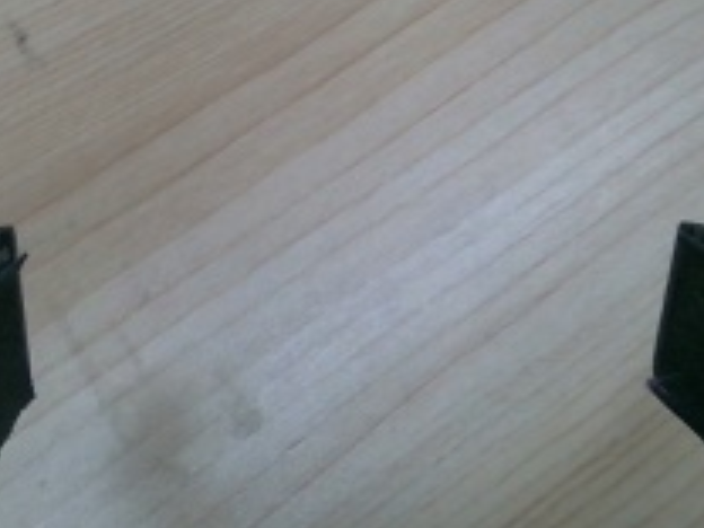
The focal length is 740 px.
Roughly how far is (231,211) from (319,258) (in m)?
0.02

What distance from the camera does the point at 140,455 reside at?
0.13 m

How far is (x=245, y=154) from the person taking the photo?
0.15m

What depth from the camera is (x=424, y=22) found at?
166mm

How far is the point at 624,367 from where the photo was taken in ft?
0.47

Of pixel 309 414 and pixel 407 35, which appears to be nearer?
pixel 309 414

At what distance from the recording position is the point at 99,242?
14.6 centimetres

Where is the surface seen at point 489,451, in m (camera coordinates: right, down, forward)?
(0.024, 0.033, 0.137)

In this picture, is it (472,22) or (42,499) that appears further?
(472,22)

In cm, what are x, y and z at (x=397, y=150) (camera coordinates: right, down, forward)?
(0.9, -2.4, 15.6)

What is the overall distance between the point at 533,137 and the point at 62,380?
107mm

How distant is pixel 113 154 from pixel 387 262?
6.3cm

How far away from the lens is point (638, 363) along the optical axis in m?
0.14

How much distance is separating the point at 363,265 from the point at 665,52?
0.08 meters

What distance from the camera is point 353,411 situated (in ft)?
0.45

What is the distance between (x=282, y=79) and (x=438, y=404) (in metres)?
0.08

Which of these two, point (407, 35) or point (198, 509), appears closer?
point (198, 509)

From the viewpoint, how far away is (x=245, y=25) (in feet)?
0.54

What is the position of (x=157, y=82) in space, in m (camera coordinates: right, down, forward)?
(-0.044, -0.041, 0.159)

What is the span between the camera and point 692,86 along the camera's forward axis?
0.16 m

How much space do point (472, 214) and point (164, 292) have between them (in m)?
0.06
